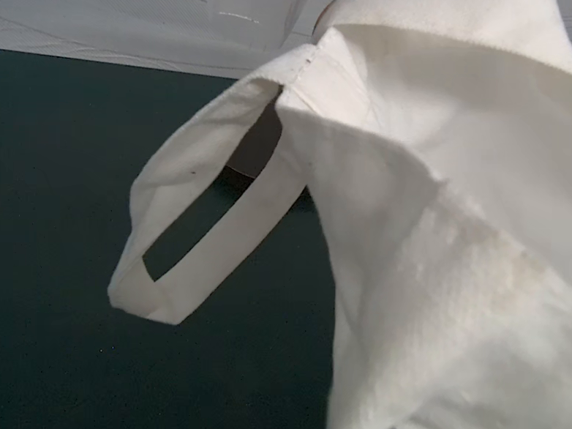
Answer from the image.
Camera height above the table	13 inches
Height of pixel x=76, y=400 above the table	0 inches
